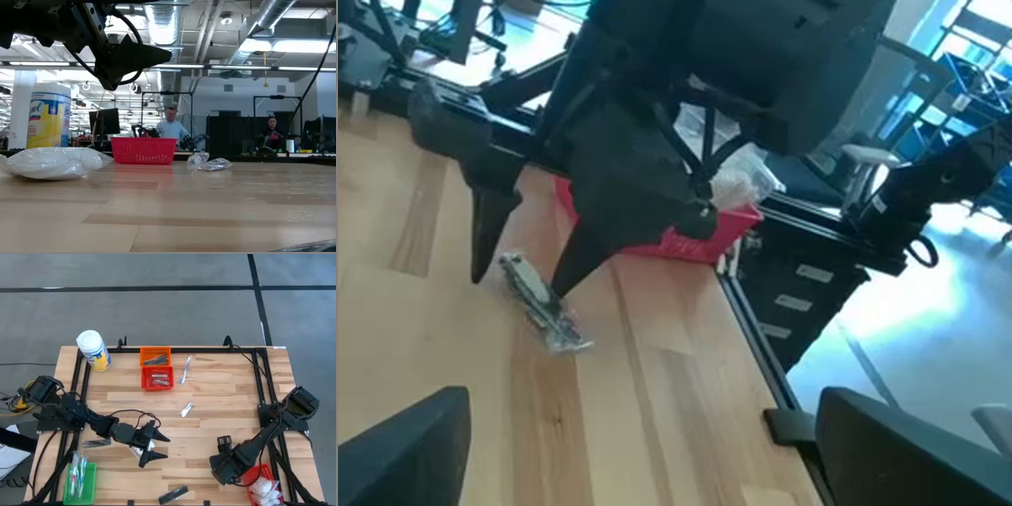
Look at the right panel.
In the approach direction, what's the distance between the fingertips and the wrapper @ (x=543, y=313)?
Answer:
24 cm
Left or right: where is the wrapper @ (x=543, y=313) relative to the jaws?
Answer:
Left
